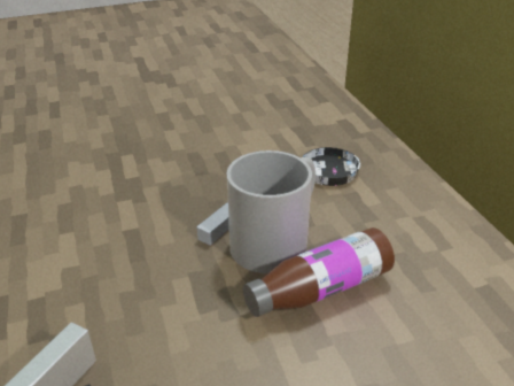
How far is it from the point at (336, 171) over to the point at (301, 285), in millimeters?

around 235 millimeters

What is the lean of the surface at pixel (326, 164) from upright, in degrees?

around 90°

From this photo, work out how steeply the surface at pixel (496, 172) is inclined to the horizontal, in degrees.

around 90°

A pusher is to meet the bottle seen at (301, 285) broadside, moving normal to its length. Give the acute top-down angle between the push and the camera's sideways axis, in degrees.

around 61°

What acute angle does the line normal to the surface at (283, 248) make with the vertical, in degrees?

around 90°

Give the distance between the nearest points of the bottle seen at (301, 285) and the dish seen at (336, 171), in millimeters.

around 118 millimeters

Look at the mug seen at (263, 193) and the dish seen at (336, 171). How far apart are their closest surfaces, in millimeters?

around 59 millimeters

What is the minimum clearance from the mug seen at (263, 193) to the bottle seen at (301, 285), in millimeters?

around 15 millimeters

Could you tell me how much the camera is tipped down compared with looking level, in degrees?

around 35°

